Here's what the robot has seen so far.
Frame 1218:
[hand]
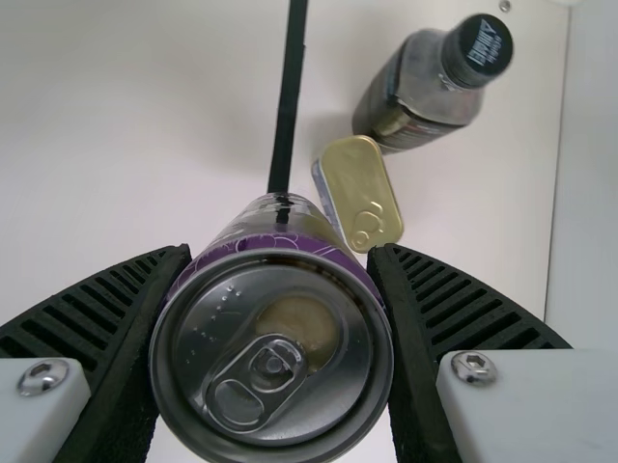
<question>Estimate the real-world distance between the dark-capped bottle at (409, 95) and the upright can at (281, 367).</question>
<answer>22.8 cm</answer>
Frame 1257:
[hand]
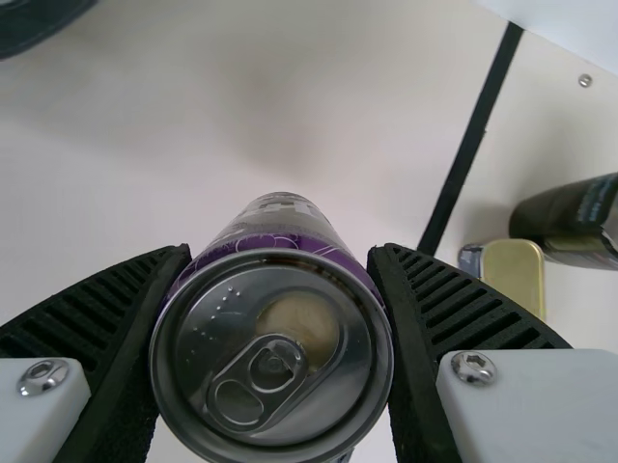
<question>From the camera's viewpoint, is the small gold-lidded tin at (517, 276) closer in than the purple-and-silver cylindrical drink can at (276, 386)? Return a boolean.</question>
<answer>false</answer>
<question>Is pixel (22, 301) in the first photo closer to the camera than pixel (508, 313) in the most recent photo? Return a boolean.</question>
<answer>false</answer>
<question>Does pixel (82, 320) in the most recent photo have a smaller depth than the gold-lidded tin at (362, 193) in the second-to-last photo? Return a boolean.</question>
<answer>true</answer>
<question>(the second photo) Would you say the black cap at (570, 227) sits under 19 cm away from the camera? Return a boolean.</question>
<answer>false</answer>
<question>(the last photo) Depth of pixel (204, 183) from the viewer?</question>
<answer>34.4 cm</answer>
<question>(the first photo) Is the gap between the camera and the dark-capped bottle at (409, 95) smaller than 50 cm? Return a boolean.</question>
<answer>true</answer>
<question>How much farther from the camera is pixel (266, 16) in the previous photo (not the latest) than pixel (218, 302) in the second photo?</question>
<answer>27.8 cm</answer>
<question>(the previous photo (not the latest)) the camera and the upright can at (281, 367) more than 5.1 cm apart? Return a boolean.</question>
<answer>true</answer>
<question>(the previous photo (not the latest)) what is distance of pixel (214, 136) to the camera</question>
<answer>35.0 cm</answer>
